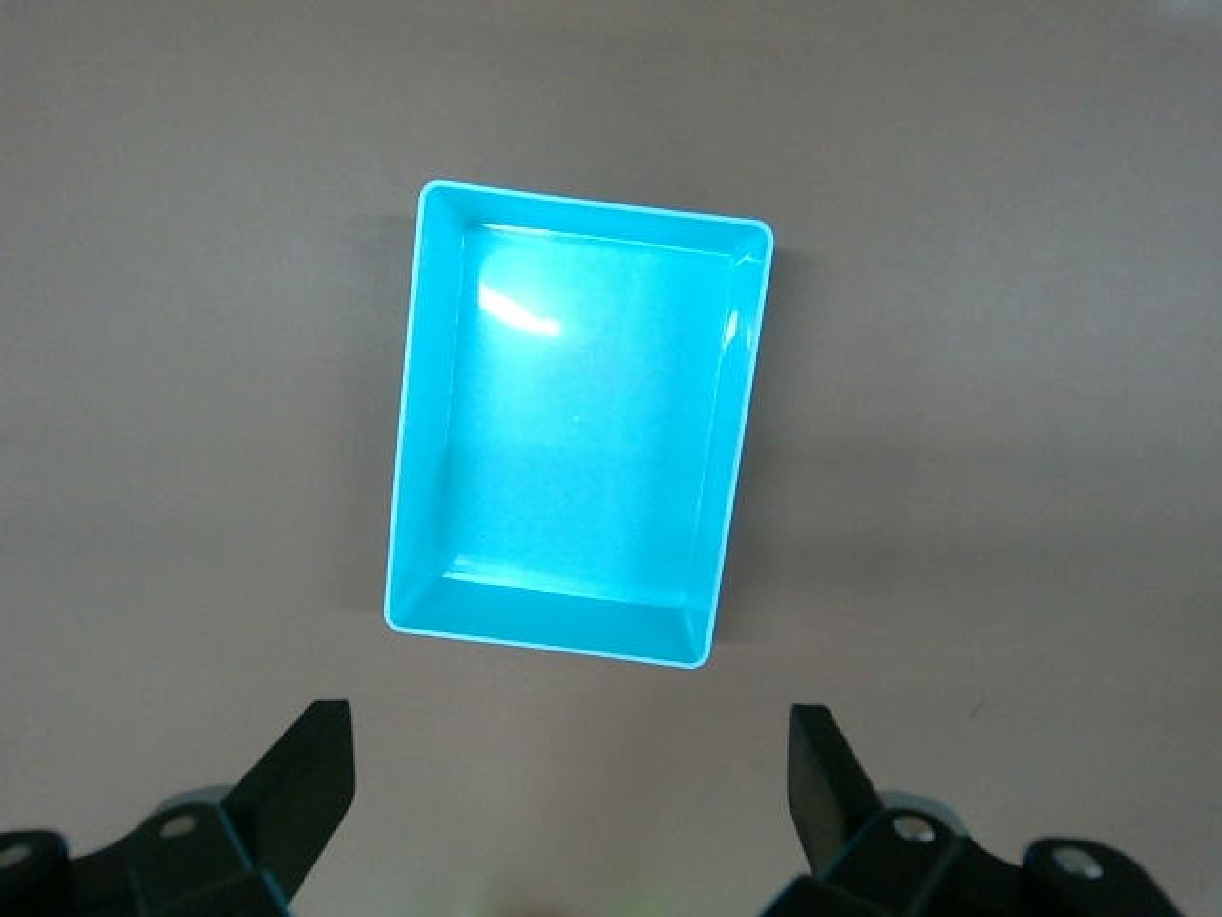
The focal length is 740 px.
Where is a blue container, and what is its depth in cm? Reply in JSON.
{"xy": [583, 333], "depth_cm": 60.4}
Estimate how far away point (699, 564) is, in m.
0.600
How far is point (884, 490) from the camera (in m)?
0.624
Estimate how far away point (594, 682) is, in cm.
65.2
